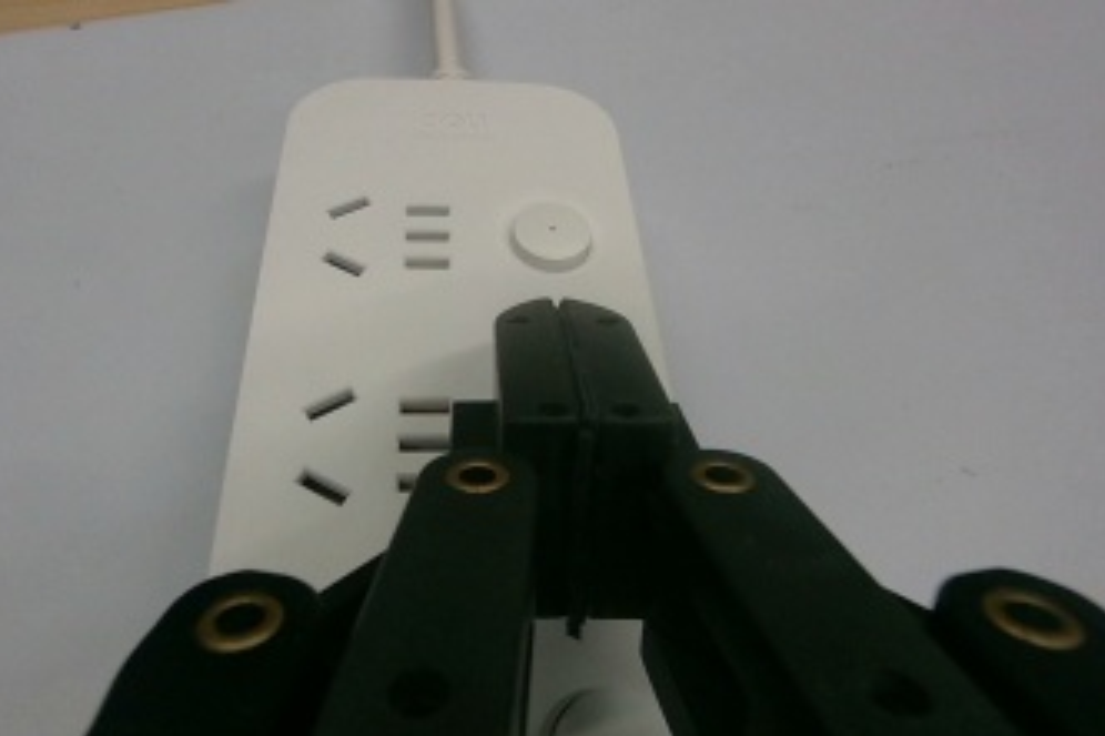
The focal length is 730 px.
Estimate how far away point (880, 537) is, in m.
0.142
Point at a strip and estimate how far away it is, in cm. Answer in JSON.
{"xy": [351, 301], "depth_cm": 12.0}
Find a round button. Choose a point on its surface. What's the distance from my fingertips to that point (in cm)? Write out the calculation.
Where the fingertips would meet: at (538, 368), depth ~ 10.8 cm
Round button: at (554, 234), depth ~ 12.8 cm
Forward = object depth - fingertip depth = 12.8 - 10.8 = 2.0 cm
Right of the fingertips ~ 0.4 cm
Down from the fingertips ~ -2.5 cm
Distance = sqrt(forward**2 + right**2 + down**2) = sqrt(2.0**2 + 0.4**2 + (-2.5)**2) = 3.2 cm
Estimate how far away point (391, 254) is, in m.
0.125
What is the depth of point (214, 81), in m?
0.198
